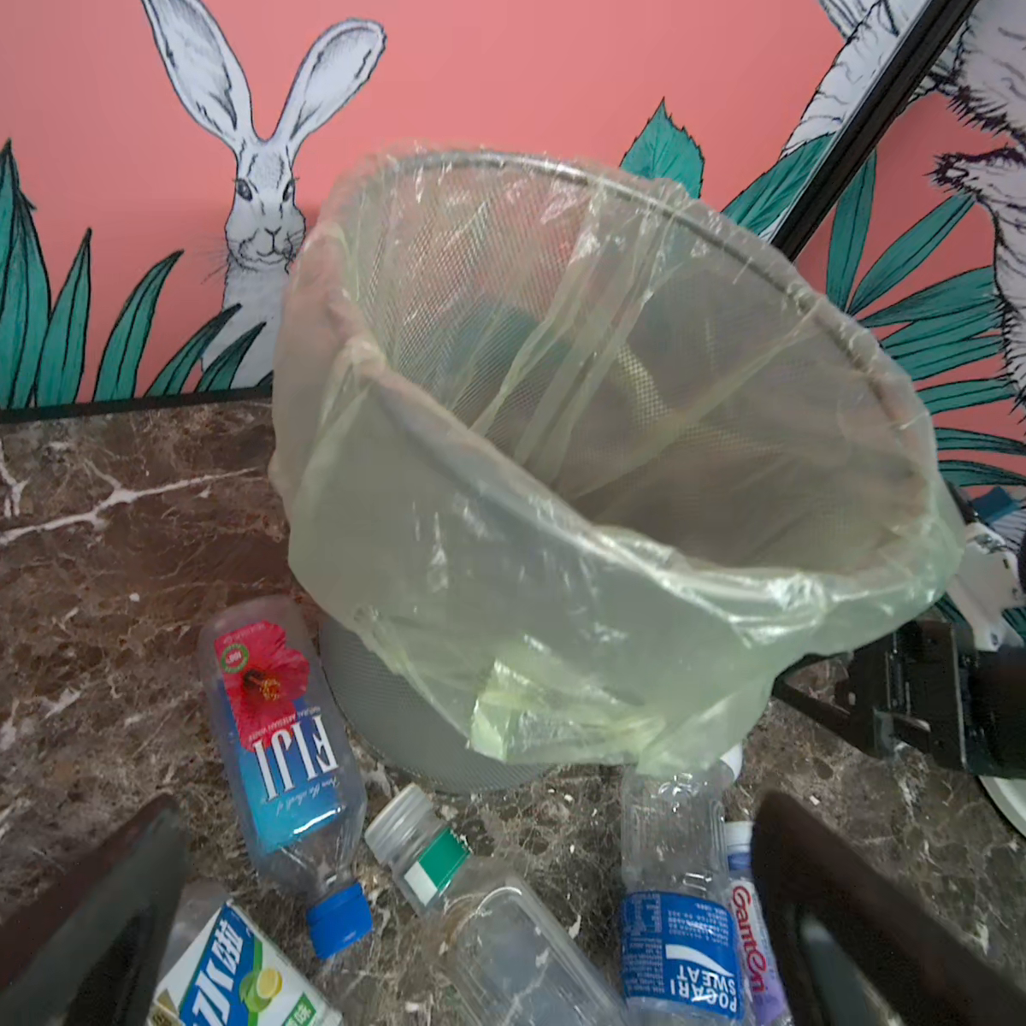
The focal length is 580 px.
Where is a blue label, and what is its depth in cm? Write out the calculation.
Position in the image: (677, 931)
Endpoints: (622, 955), (735, 955)
Size in pixels = 735 − 622 = 113 px
Physical size ≈ 5.9 cm
Distance = focal length × physical size ÷ size in pixels = 580 × 5.9 ÷ 113 = 30.3 cm
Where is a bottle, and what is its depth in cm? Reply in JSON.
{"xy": [522, 977], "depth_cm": 28.2}
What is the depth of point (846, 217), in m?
0.716
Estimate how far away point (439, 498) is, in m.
0.163
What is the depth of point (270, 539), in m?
0.457
